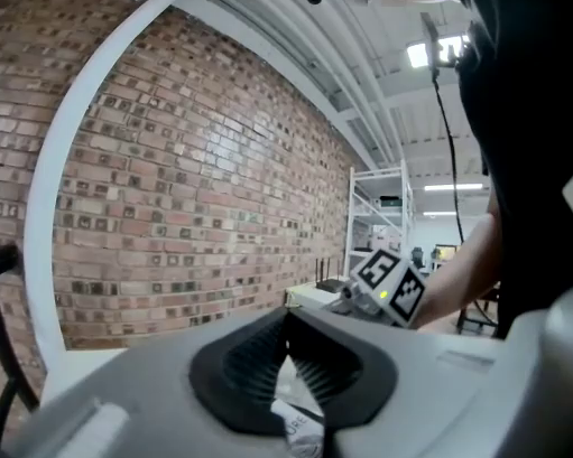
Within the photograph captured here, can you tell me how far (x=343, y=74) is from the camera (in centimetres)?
108.4

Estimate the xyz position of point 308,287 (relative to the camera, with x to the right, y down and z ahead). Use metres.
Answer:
(0.168, 0.432, 1.217)

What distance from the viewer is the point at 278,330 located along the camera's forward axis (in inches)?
3.74

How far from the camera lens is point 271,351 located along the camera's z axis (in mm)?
86

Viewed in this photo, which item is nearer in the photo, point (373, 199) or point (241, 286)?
point (241, 286)

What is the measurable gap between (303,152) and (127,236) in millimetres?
1215

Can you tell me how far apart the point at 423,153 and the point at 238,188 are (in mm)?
3043

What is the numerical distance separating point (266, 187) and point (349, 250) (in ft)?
3.982

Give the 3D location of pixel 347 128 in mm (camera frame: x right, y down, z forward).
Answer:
(733, -1196, 1788)

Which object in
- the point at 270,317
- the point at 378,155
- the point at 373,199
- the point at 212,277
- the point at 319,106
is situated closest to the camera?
the point at 270,317

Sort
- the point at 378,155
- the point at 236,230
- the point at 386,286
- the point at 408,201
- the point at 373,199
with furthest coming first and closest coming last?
the point at 378,155 > the point at 373,199 > the point at 408,201 > the point at 236,230 > the point at 386,286

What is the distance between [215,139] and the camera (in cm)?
73.4

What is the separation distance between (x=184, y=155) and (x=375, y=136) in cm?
218.6

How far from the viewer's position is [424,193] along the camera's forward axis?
11.771 ft

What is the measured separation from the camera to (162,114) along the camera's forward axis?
20.99 inches

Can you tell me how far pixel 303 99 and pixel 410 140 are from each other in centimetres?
223.3

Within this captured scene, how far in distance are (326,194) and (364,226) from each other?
111.0 cm

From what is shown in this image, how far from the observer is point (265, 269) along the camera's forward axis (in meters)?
1.005

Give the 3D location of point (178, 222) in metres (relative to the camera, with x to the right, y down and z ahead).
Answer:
(-0.456, -0.027, 0.640)

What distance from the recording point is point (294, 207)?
1.186 meters

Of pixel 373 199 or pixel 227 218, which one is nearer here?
pixel 227 218

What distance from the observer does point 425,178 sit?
330.7 centimetres
